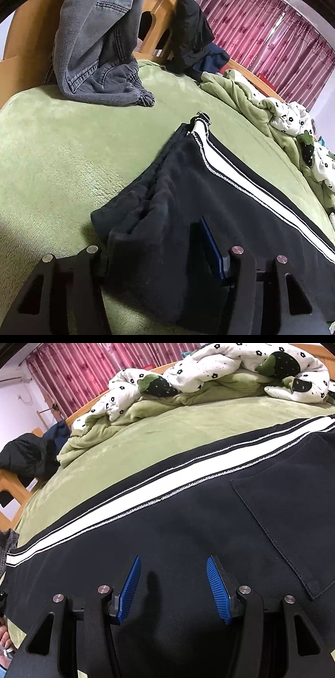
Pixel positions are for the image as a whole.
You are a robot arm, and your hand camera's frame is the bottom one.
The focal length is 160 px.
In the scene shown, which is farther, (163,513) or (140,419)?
(140,419)

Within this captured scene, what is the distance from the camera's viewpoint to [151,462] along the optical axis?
0.309 m

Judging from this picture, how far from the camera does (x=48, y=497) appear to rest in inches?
21.20

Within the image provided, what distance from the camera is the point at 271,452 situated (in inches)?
6.76

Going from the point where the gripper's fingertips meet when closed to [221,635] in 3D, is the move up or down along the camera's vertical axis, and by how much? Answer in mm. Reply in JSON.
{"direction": "down", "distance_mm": 41}

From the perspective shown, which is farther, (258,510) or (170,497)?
(170,497)

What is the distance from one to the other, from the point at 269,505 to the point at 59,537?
0.330 metres

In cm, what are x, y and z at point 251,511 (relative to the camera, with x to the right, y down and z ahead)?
(7.8, 0.0, 13.4)

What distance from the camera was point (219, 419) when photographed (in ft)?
1.164

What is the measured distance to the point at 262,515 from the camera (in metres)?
0.127

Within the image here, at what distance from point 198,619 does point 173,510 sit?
0.377 ft

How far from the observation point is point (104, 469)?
15.62 inches

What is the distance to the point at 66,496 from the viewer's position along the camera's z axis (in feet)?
1.356

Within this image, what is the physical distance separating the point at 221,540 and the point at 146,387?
0.724 metres

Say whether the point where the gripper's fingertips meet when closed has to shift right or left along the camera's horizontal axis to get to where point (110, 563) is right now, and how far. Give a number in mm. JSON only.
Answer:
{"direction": "left", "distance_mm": 71}

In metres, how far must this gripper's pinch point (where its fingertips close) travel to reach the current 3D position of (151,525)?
0.062

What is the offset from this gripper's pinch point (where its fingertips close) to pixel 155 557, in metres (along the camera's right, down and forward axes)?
(-0.018, 0.001, 0.019)

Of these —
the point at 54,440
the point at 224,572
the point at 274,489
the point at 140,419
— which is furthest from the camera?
the point at 54,440

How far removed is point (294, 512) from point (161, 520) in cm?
14.0

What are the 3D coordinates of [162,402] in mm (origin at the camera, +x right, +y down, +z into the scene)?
(-27, -488, 599)

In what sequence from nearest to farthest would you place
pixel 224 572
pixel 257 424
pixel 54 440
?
pixel 224 572 < pixel 257 424 < pixel 54 440

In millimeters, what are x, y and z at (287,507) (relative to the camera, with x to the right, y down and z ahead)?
(112, -4, 119)

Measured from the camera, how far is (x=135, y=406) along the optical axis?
61.2cm

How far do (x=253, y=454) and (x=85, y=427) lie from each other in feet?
2.667

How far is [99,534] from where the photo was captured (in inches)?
8.04

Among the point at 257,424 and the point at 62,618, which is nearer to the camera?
the point at 62,618

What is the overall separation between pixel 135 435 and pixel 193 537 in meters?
0.474
